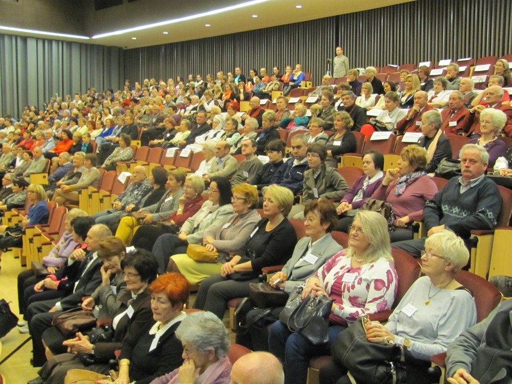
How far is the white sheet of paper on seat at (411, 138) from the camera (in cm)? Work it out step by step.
Edges: (402, 135), (421, 136)
Physical span ≈ 17.5 cm
Span in pixels = √((421 − 402)² + (136 − 135)²) = 19 px
Focal length ≈ 550 px
Distance = focal length × physical span / span in pixels = 550 × 17.5 / 19 = 506.6 cm
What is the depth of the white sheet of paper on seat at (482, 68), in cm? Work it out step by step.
Edges: (474, 68), (490, 67)
Physical span ≈ 23.0 cm
Span in pixels = √((490 − 474)² + (68 − 67)²) = 16 px
Distance = focal length × physical span / span in pixels = 550 × 23.0 / 16 = 790.6 cm
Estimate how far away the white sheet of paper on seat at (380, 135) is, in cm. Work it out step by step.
Edges: (369, 139), (392, 132)
Physical span ≈ 22.8 cm
Span in pixels = √((392 − 369)² + (139 − 132)²) = 24 px
Distance = focal length × physical span / span in pixels = 550 × 22.8 / 24 = 522.5 cm
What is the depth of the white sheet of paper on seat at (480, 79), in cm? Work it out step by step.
Edges: (471, 77), (488, 75)
Physical span ≈ 23.0 cm
Span in pixels = √((488 − 471)² + (77 − 75)²) = 17 px
Distance = focal length × physical span / span in pixels = 550 × 23.0 / 17 = 744.1 cm
